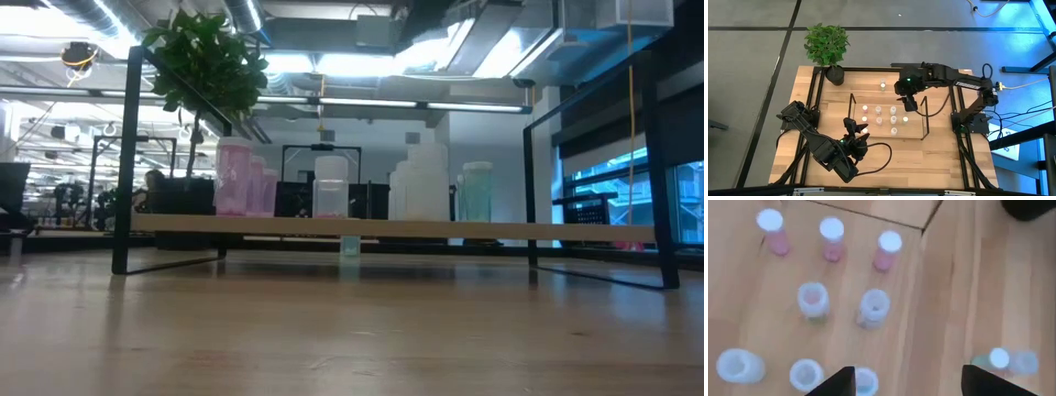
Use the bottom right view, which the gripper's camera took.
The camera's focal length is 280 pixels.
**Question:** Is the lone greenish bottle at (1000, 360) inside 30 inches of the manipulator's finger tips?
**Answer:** Yes

